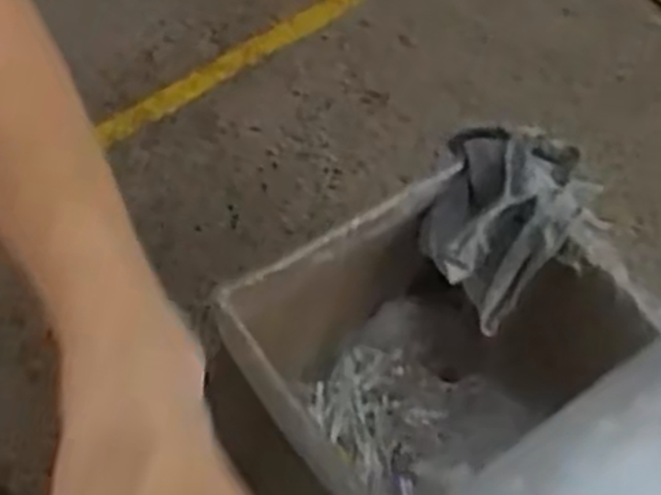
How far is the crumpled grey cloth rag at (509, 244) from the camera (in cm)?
99.6
